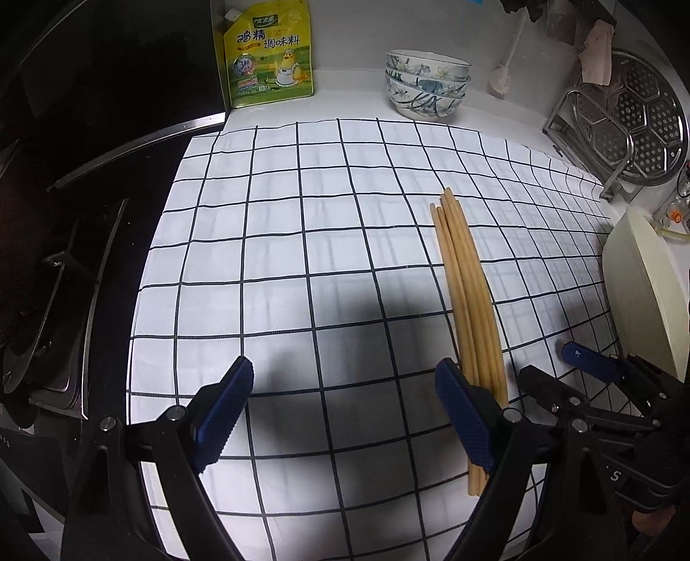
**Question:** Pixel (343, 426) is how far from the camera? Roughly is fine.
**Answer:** Looks like 14 centimetres.

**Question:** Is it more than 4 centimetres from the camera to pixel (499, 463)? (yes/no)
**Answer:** Yes

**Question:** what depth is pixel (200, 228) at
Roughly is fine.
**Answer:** The camera is 19 centimetres from pixel (200, 228).

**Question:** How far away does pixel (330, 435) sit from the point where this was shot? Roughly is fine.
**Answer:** Roughly 14 centimetres from the viewpoint.

